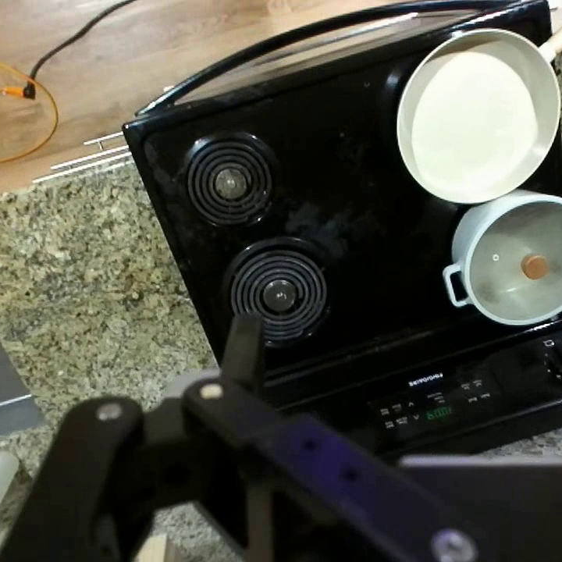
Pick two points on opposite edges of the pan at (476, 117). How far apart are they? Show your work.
Real size ≈ 25.1 cm
Opposite edges: (429, 54), (560, 113)
Size in pixels = √((560 − 429)² + (113 − 54)²) = 144 px
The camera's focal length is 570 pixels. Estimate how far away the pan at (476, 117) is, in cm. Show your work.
Depth = focal length × real size ÷ size in pixels = 570 × 25.1 ÷ 144 = 99.4 cm
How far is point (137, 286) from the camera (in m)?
1.116
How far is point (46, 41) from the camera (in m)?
1.668
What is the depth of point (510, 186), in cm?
102.3
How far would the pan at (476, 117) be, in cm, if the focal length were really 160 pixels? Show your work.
Depth = focal length × real size ÷ size in pixels = 160 × 25.1 ÷ 144 = 27.9 cm
